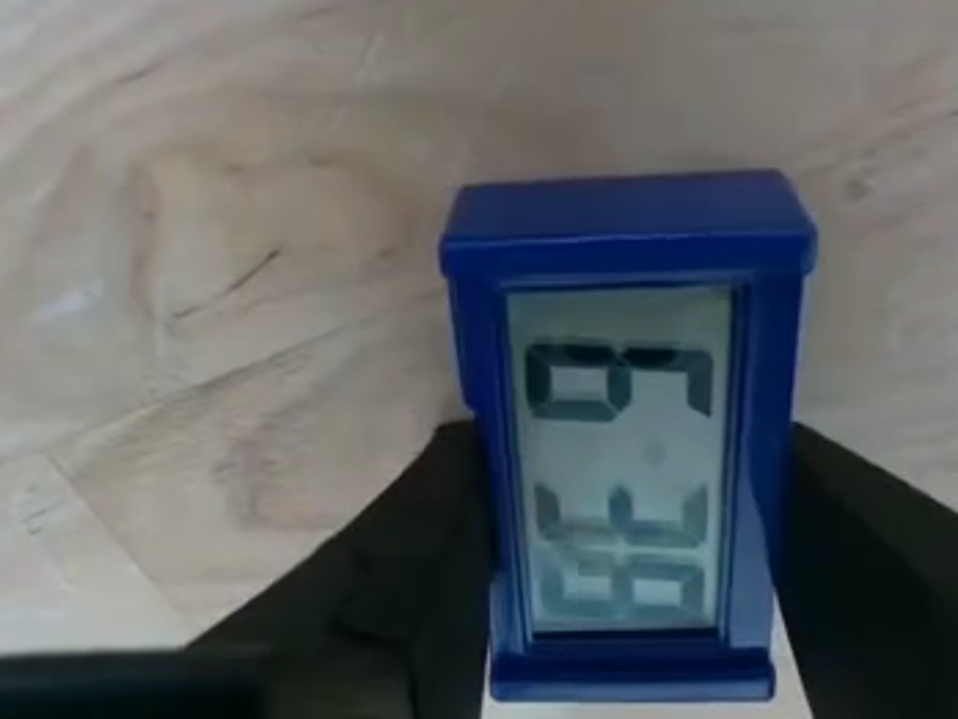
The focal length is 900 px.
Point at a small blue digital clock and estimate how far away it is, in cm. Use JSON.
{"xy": [623, 428], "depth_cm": 9.4}
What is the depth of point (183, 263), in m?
0.093
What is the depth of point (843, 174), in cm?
9.0
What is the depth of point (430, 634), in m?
0.066
